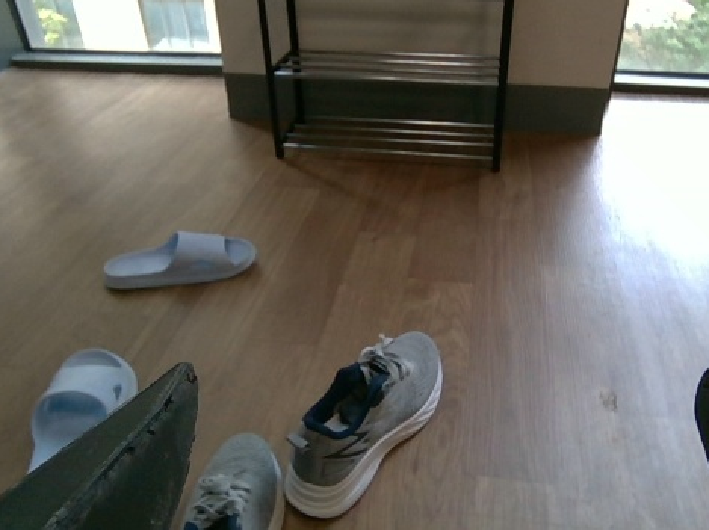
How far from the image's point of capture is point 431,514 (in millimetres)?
629

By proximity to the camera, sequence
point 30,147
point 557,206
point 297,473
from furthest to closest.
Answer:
point 30,147 → point 557,206 → point 297,473

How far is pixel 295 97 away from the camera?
4.950 feet

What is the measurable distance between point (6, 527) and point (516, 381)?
75.1 cm

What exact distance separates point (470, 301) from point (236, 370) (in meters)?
0.352

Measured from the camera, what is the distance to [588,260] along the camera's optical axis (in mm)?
982

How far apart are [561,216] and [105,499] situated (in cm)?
111.8

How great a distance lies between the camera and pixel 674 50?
177.7cm

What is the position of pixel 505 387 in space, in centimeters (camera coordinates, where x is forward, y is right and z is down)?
(76.0, 19.3, 15.6)

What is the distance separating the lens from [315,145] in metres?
1.342

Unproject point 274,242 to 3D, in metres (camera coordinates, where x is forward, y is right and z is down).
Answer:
(1.056, -0.137, -0.040)

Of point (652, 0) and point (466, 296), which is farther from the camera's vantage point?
point (652, 0)

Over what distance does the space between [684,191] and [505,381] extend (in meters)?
0.704

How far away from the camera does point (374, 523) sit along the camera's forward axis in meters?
0.627

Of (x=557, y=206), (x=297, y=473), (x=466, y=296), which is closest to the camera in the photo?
(x=297, y=473)

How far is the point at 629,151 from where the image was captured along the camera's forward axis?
52.74 inches

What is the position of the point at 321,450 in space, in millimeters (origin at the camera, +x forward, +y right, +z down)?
(613, -32, 187)

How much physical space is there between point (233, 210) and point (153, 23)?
1.200 metres

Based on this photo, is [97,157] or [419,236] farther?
[97,157]

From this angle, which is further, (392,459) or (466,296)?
(466,296)

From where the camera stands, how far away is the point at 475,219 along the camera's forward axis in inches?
43.34

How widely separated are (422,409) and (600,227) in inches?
22.83

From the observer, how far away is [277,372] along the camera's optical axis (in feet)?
2.639
